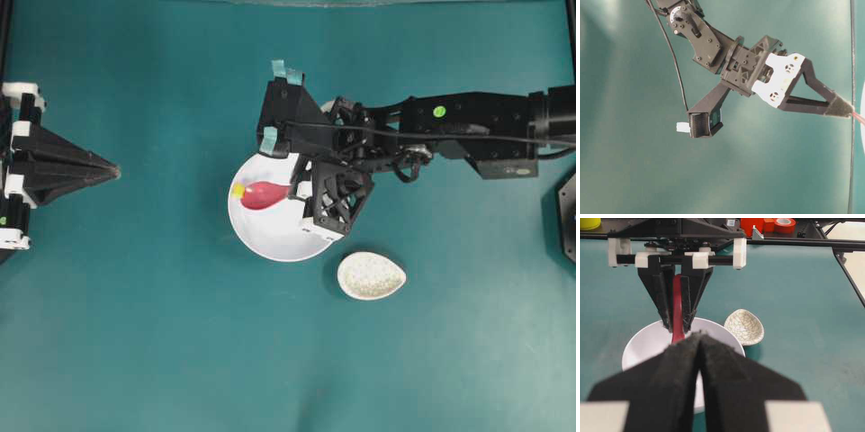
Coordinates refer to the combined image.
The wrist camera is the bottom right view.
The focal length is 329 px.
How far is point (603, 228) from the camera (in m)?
0.817
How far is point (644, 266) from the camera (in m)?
0.299
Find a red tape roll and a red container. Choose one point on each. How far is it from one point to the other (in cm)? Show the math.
Red tape roll: pixel (785, 223), depth ≈ 85.0 cm
Red container: pixel (752, 219), depth ≈ 80.5 cm
Difference in the image plane ≈ 9.3 cm
Depth difference = 85.0 - 80.5 = 4.5 cm
Distance = √(difference in the image plane² + depth difference²) = √(9.3² + 4.5²) = 10.3 cm
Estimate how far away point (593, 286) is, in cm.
63.4
